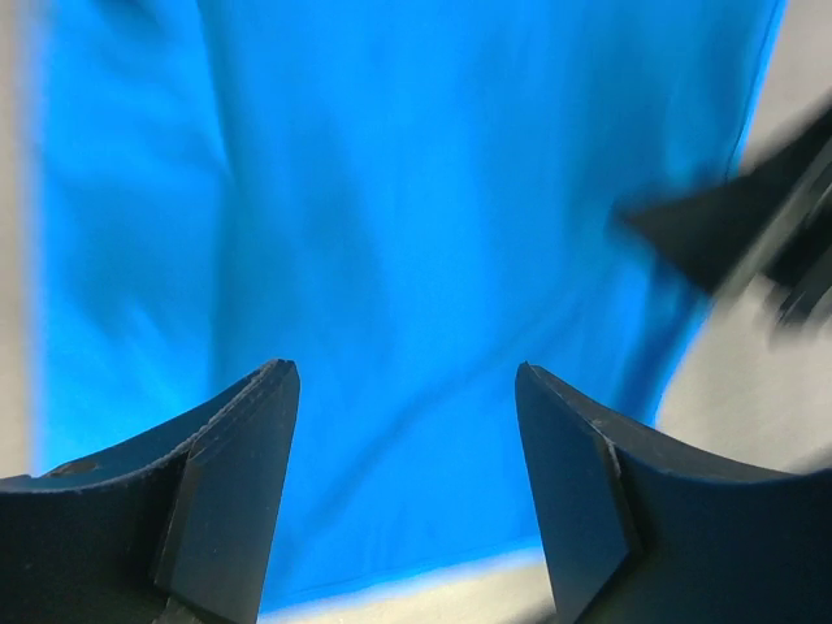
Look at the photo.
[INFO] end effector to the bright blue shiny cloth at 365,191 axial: 11.9 centimeters
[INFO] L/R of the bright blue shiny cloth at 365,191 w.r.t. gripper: left
